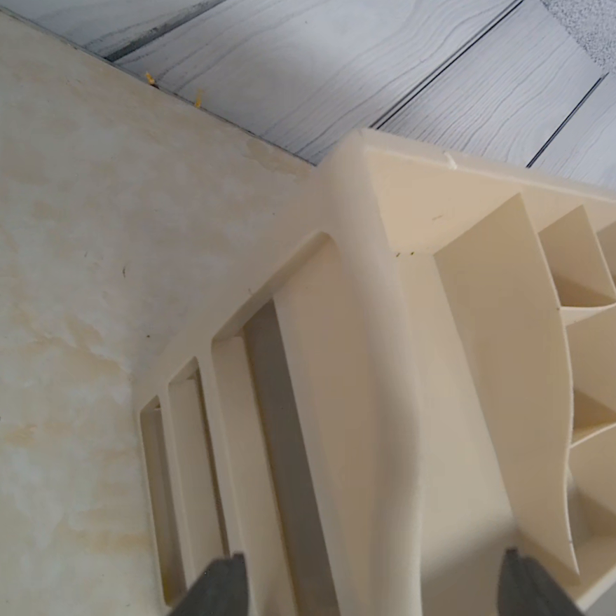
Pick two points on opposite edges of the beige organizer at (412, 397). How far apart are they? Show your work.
True size ≈ 18.4 cm
Edges: (241, 264), (610, 584)
Size in the image = √((610 - 241)² + (584 - 264)²) = 488 px
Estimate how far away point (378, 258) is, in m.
0.126
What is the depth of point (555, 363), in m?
0.181
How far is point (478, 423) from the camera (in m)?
0.193
